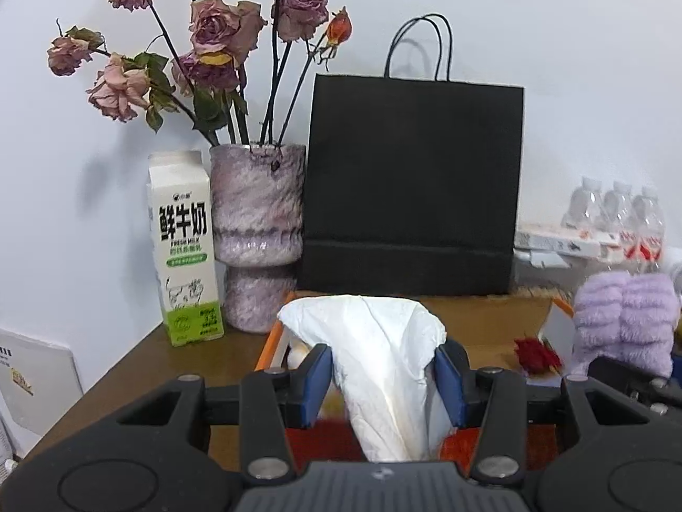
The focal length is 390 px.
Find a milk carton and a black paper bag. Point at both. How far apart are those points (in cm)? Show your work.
Milk carton: at (180, 185), depth ≈ 40.7 cm
Black paper bag: at (413, 166), depth ≈ 44.9 cm
Offset in the image plane ≈ 27.2 cm
Depth offset = 44.9 − 40.7 = 4.2 cm
Straight-line distance = √(offset in the image plane² + depth offset²) = √(27.2² + 4.2²) = 27.5 cm
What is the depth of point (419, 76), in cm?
52.5
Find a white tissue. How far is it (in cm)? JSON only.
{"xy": [384, 342], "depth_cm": 14.3}
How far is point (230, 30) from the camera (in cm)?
31.3
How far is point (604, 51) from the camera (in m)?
0.50
